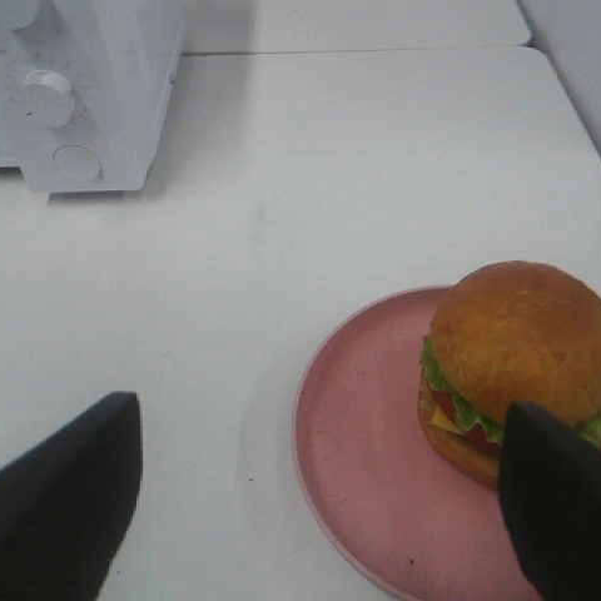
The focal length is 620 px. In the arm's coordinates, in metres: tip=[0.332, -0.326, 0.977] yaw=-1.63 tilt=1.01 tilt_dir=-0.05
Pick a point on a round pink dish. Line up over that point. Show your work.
Round pink dish: pixel (364, 437)
Where the gripper would land: below the picture
Error right in the picture ~ 0.027 m
Error up in the picture ~ 0.100 m
Picture right, in the arm's axes = (cos(yaw), sin(yaw)) = (cos(-1.63), sin(-1.63)) = (-0.059, -0.998)
Picture up, in the arm's axes = (-sin(yaw), cos(yaw)) = (0.998, -0.059)
Move = error right * picture right + error up * picture up = 0.027 * (-0.059, -0.998) + 0.100 * (0.998, -0.059) = (0.098, -0.033) m
New position = tip + move = (0.332, -0.326) + (0.098, -0.033) = (0.430, -0.359) m
Length of the move = sqrt(0.098**2 + (-0.033)**2) = 0.103 m
Lined up before moving (within 0.02 m)? 0.103 >= 0.02, so no
